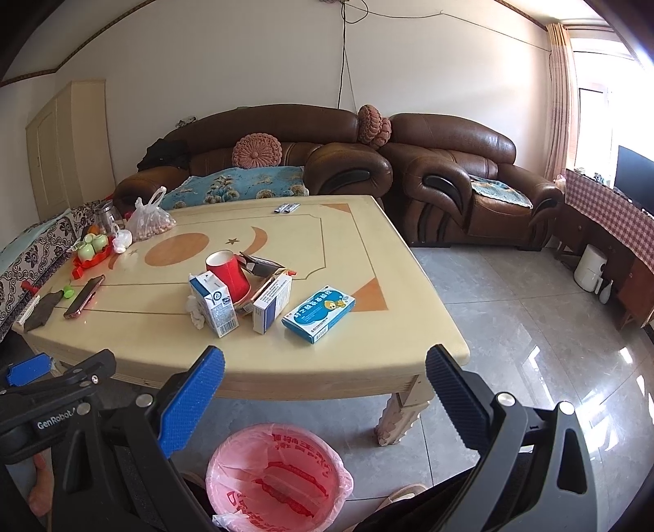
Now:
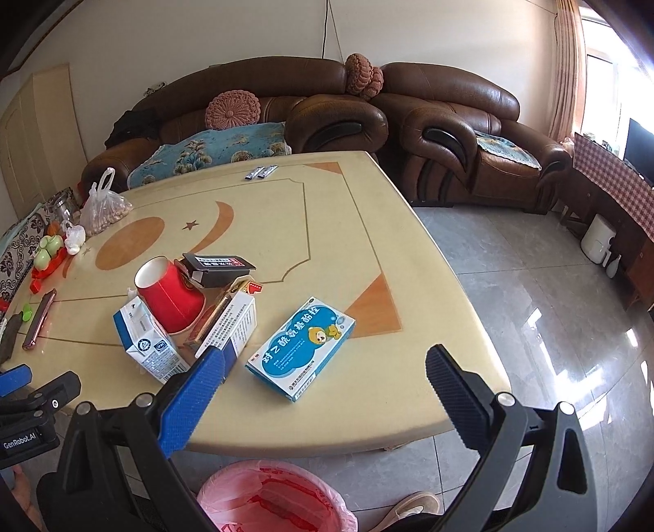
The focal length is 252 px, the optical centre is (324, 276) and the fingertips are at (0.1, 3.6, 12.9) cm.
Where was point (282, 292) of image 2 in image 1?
[305, 285]
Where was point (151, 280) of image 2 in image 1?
[220, 262]
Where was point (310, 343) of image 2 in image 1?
[325, 308]
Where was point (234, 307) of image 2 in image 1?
[279, 281]
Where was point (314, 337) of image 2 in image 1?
[328, 305]
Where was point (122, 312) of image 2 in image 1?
[198, 278]
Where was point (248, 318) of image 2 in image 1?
[286, 291]
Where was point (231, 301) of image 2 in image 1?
[276, 279]
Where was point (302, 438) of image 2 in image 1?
[317, 367]
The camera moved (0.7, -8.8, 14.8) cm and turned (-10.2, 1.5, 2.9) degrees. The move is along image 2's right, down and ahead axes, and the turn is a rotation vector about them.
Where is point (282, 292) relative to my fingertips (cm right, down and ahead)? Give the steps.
In image 1: (305, 285)
Lens distortion: small
Corrected for the turn = (305, 285) rotated by (10.2, -1.5, -2.9) degrees = (297, 241)
Shift in y = 241 - 292 = -51 px
Pixels from centre = 241 - 276 = -35 px
Depth = (focal length · move down - pixels from centre · move ahead) / shift = (252 · (-8.8) - (-35) · 14.8) / (-51) = (-2217.6 - (-518)) / (-51) = -1699.6 / (-51) = 33.3 cm
Right of the camera = (x - centre x) · depth / focal length = (282 - 324) · 33.3 / 252 = -5.5 cm
Down from the camera = (y - centre y) · depth / focal length = (292 - 276) · 33.3 / 252 = 2.1 cm
Offset = (right, down, depth) - fingertips = (-5.5, 2.1, 33.3) - (0.1, 3.6, 12.9) = (-5.6, -1.5, 20.4) cm
Between the fingers? no
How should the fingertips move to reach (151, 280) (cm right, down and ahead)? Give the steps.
In image 1: (220, 262)
Lens distortion: noticeable, but triangulation still works here
Corrected for the turn = (220, 262) rotated by (10.2, -1.5, -2.9) degrees = (208, 221)
Shift in y = 221 - 280 = -59 px
Pixels from centre = 221 - 276 = -55 px
Depth = (focal length · move down - pixels from centre · move ahead) / shift = (252 · (-8.8) - (-55) · 14.8) / (-59) = (-2217.6 - (-814)) / (-59) = -1403.6 / (-59) = 23.8 cm
Right of the camera ≈ -19.8 cm
Down from the camera ≈ 0.5 cm
Offset = (right, down, depth) - fingertips = (-19.8, 0.5, 23.8) - (0.1, 3.6, 12.9) = (-19.9, -3.1, 10.9) cm
Between the fingers? no
